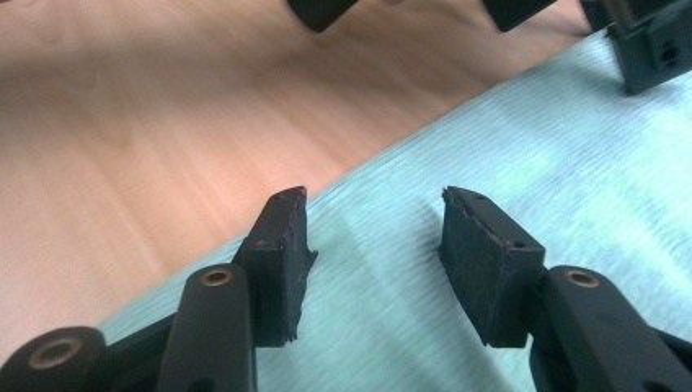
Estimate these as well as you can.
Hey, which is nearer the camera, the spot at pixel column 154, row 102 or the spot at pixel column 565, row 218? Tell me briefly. The spot at pixel column 565, row 218, it seems.
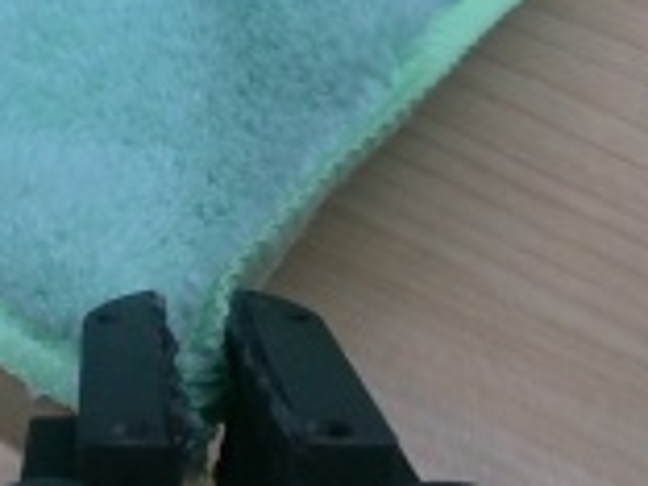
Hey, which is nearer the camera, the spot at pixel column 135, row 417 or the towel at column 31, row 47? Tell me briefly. The spot at pixel column 135, row 417, it seems.
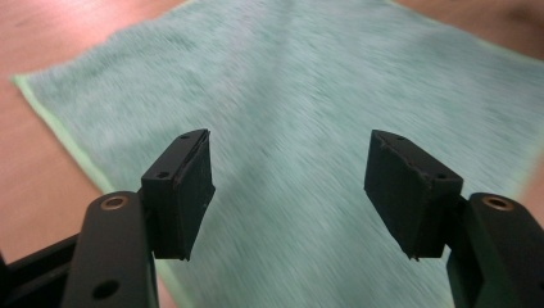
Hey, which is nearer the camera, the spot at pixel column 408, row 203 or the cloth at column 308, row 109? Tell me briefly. The spot at pixel column 408, row 203, it seems.
